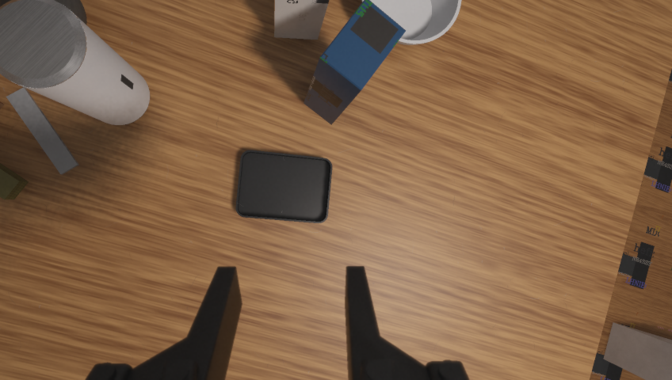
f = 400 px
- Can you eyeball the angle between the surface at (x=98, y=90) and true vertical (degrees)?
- Around 0°
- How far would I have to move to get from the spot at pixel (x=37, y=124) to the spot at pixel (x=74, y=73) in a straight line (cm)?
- Around 15 centimeters
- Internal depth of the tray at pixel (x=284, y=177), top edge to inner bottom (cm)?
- Around 1 centimeter
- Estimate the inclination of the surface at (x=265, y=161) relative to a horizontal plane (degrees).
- Around 0°
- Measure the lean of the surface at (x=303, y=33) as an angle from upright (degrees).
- Around 0°
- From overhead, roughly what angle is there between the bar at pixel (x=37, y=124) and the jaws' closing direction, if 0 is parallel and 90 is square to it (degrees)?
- Around 57°
